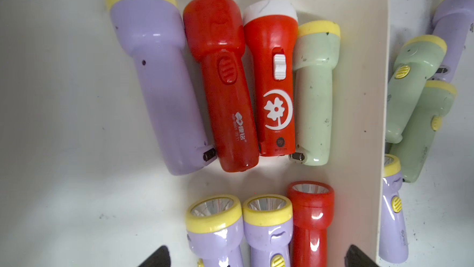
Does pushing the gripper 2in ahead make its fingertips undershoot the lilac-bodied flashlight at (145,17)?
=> Yes
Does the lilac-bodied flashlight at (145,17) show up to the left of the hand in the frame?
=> Yes
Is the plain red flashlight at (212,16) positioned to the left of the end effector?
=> Yes
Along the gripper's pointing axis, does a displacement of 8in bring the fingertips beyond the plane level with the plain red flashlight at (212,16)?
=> Yes
